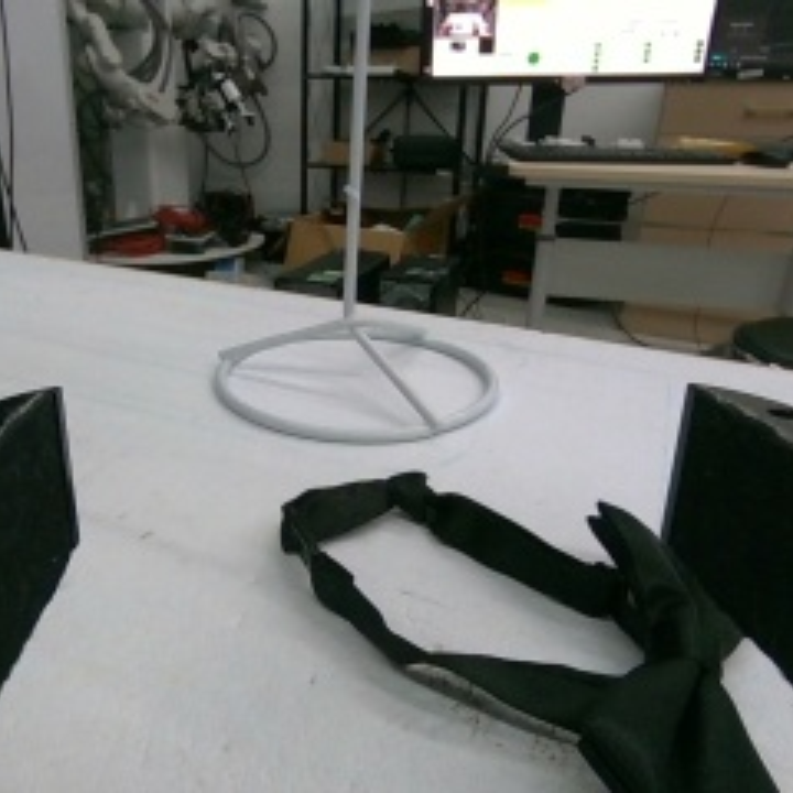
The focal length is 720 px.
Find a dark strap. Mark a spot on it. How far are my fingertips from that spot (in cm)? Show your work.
Where the fingertips would meet: at (351, 449), depth ≈ 11.2 cm
Dark strap: at (665, 745), depth ≈ 14.2 cm
Forward = object depth - fingertip depth = 14.2 - 11.2 = 3.0 cm
Right of the fingertips ≈ 6.5 cm
Down from the fingertips ≈ 6.1 cm
Distance = √(forward² + right² + down²) = √(3.0² + 6.5² + 6.1²) = 9.4 cm
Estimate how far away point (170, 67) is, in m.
2.99
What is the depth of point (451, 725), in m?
0.17
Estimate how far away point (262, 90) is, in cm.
324.7
